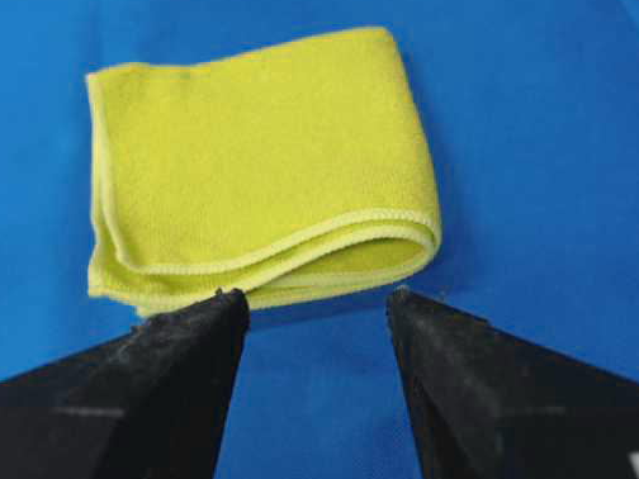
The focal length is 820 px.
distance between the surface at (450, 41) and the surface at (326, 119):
0.098m
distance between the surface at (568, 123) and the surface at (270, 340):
0.176m
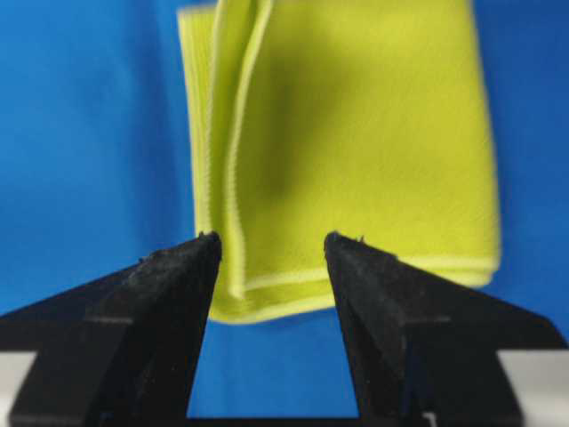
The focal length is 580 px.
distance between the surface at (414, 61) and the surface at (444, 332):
0.225m
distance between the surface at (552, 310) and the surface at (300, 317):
0.126m
